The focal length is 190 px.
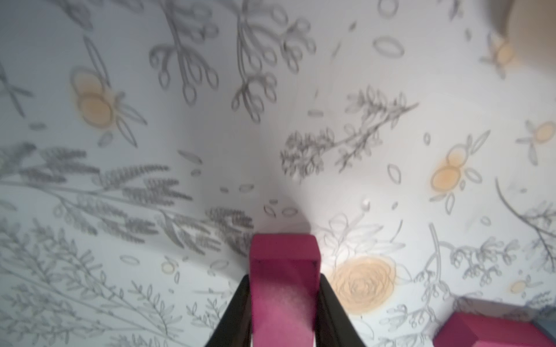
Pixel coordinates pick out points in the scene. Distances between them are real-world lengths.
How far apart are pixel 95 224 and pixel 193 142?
55 millimetres

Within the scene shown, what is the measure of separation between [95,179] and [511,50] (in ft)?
0.53

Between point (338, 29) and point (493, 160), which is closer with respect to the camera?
point (338, 29)

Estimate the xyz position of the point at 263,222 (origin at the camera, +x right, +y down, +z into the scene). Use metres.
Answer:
(-0.008, 0.021, 0.087)

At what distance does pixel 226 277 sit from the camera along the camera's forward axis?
9.6 centimetres

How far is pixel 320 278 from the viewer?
0.09 m

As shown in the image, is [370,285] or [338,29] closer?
[338,29]

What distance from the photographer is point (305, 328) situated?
8.4 cm

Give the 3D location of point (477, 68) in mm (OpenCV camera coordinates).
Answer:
(71, -35, 71)

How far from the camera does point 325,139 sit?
0.08 m

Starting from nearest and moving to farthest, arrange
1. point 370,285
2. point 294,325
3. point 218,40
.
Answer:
point 218,40
point 294,325
point 370,285

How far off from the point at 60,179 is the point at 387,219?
13.6 cm

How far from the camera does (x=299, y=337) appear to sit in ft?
0.28

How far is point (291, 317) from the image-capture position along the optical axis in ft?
0.27

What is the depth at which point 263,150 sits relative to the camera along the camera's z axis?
0.08 meters

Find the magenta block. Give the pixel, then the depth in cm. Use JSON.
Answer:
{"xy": [284, 271], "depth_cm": 7.5}

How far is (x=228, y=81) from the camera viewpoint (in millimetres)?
67

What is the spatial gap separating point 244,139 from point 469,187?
10.2 cm
